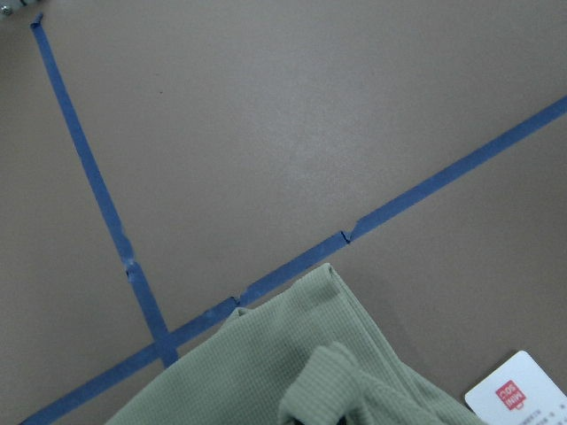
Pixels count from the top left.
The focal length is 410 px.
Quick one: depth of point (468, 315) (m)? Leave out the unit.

0.225

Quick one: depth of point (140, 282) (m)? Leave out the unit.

0.262

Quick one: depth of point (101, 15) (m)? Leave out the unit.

0.389

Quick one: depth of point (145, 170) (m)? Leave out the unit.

0.301

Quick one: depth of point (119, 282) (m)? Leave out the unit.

0.264

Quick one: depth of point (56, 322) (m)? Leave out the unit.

0.258

